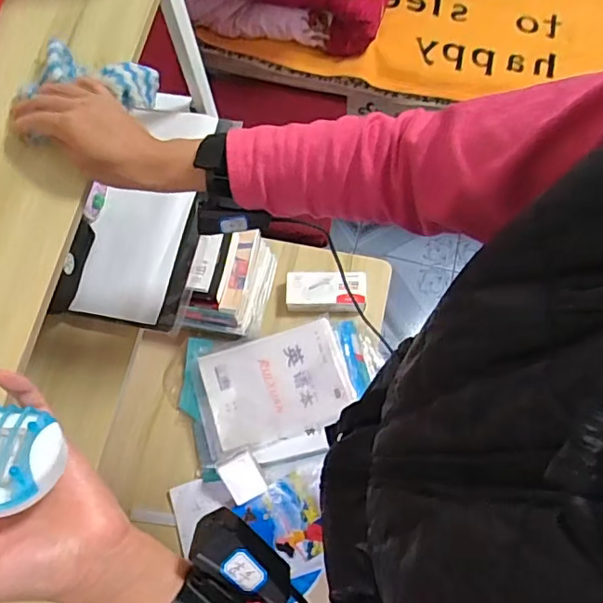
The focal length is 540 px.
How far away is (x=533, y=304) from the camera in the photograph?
270 millimetres

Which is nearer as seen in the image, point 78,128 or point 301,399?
point 78,128

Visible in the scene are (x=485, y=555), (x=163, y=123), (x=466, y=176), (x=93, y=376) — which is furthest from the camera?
(x=163, y=123)

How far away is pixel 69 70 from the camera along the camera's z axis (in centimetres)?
53.0

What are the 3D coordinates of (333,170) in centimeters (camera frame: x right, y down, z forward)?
(2.6, -10.7, 45.1)

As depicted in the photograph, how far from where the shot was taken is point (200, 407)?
100.7 centimetres

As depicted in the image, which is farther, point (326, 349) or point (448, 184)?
point (326, 349)

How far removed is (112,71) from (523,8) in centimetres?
112.9

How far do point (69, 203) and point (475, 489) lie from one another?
0.416 meters

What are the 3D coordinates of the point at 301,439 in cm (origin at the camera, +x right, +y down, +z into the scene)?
(0.0, 25.7, 98.8)

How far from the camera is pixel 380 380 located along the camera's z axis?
58.0 centimetres

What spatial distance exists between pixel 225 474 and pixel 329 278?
42.4 cm

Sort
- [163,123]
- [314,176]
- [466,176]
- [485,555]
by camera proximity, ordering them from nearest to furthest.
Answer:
1. [485,555]
2. [466,176]
3. [314,176]
4. [163,123]

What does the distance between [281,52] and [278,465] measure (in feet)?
3.009

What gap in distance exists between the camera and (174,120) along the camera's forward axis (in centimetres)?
74.7

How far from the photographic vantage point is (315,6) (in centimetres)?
117.4

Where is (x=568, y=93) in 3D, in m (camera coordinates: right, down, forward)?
(0.159, -0.124, 0.328)

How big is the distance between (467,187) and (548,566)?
0.244 m

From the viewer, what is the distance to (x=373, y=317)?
3.980 feet

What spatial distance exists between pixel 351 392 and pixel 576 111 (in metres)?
0.762

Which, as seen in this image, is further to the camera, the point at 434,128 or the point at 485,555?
the point at 434,128

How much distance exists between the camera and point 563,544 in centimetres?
20.9

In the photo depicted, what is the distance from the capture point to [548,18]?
1.283 metres
